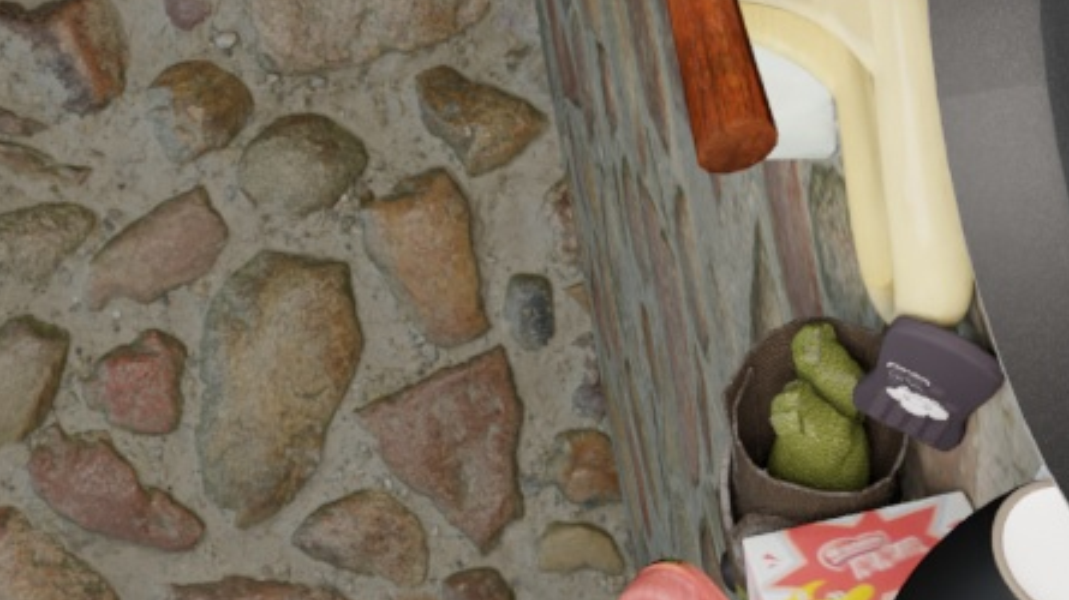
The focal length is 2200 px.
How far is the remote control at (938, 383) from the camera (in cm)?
82.1
